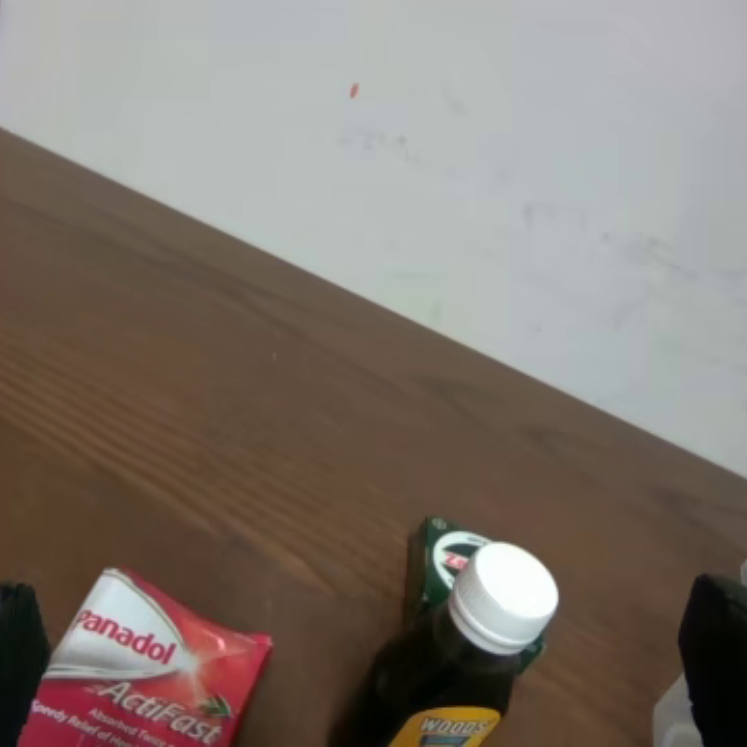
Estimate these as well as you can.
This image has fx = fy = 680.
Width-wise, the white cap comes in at 1.1 inches.
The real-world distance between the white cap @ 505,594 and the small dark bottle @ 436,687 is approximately 1.6 inches.
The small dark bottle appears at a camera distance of 8.5 inches.
